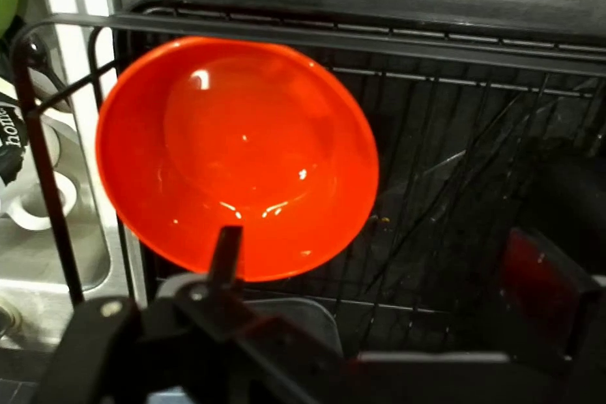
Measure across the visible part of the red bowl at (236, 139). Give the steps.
Real size ≈ 13.7 cm
Edge pixels: (96, 145), (377, 175)
Size in pixels = √((377 - 96)² + (175 - 145)²) = 283 px
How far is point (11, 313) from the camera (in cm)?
45.3
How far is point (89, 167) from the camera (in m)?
0.353
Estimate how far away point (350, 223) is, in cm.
25.1
